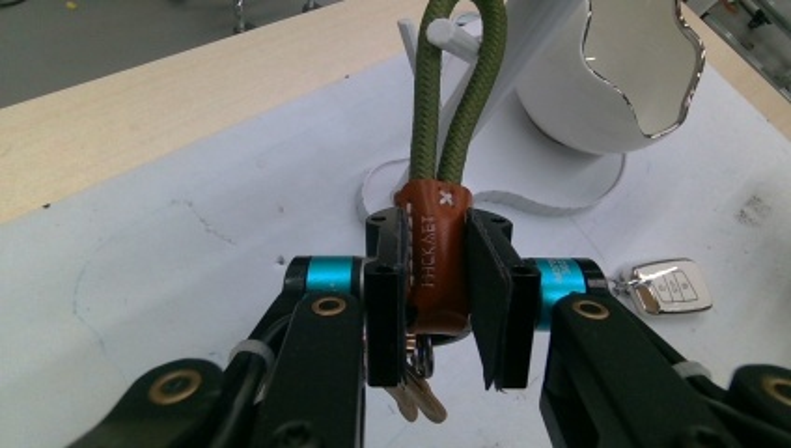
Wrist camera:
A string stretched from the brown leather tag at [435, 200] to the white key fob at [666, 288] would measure 25.7 centimeters.
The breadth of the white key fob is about 3.8 centimeters.
